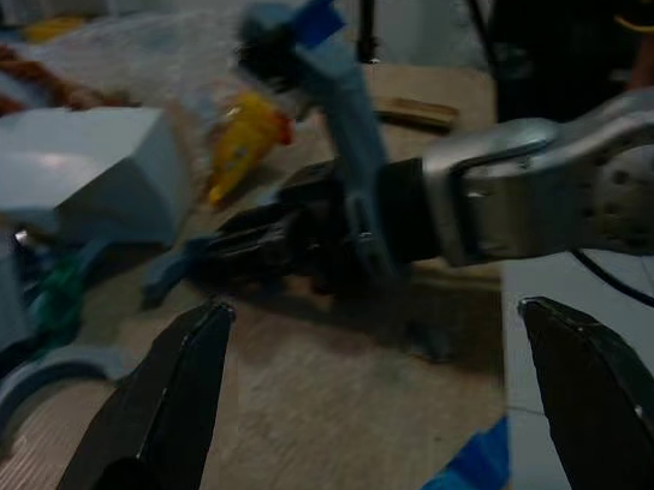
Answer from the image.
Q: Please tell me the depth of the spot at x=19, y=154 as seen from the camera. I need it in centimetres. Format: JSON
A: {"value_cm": 26}
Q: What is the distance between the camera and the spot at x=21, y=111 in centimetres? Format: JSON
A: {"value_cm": 30}
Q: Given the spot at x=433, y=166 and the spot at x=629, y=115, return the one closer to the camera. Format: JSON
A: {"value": "spot at x=629, y=115"}
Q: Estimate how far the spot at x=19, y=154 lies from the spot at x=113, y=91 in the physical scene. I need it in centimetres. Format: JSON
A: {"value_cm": 9}
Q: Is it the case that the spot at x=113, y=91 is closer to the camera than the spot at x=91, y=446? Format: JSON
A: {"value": false}
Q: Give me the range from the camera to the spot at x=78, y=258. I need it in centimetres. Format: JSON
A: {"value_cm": 26}
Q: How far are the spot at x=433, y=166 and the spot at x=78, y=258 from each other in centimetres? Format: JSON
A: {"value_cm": 19}
